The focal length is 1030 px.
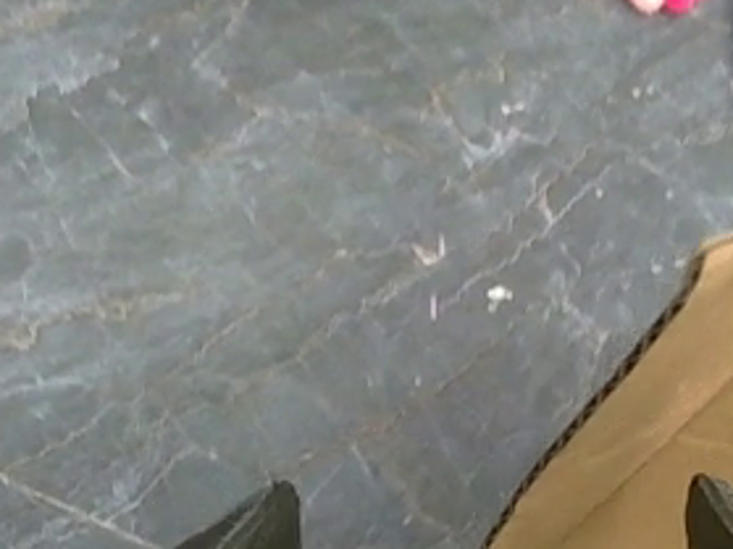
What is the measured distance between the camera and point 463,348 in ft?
0.987

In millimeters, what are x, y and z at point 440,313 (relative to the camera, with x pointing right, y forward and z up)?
(22, 304, -12)

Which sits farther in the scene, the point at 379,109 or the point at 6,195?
the point at 379,109

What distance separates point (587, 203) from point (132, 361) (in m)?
0.161

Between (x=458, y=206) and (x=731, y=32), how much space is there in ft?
0.568

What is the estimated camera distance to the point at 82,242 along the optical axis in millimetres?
280

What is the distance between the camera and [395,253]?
310mm

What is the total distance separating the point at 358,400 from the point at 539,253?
8.4 centimetres

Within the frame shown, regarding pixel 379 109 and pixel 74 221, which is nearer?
pixel 74 221

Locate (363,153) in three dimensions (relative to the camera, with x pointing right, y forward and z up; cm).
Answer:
(0.0, 32.5, 3.7)

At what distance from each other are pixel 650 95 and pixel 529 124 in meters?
0.060

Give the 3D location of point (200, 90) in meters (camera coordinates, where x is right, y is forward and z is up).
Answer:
(-0.047, 0.316, 0.053)

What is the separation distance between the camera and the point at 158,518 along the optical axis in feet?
0.816

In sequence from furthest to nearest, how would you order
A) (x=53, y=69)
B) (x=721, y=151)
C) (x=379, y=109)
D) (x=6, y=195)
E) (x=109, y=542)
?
(x=721, y=151) > (x=379, y=109) > (x=53, y=69) > (x=6, y=195) > (x=109, y=542)

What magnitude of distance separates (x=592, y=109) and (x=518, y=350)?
0.358ft

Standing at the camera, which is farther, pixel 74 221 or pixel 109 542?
pixel 74 221

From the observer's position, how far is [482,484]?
0.280 meters

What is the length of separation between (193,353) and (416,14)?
0.154 metres

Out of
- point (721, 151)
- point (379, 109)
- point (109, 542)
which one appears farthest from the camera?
point (721, 151)

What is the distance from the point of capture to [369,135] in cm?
32.9

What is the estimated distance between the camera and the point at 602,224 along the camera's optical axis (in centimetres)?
34.3

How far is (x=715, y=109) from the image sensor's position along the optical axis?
39.3cm

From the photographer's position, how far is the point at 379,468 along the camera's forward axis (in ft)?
0.894
